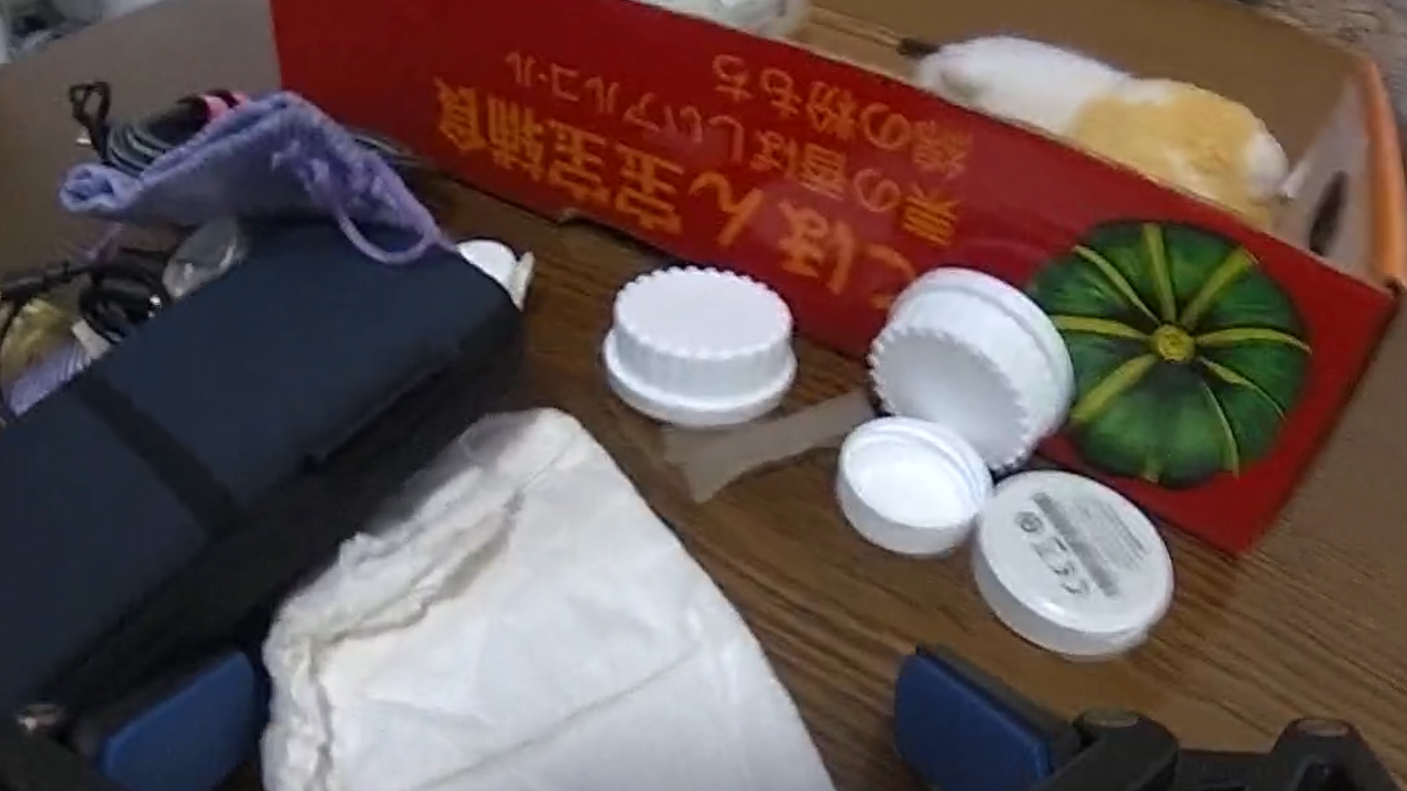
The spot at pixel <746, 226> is 2.6 cm above the table.
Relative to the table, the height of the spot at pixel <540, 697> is 3.3 cm.
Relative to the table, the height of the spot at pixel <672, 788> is 2.8 cm.
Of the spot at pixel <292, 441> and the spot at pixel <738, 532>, the spot at pixel <738, 532> is lower.
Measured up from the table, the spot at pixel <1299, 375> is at 4.9 cm.
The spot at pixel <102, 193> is 4.3 cm above the table.
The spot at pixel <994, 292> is 4.1 cm above the table.
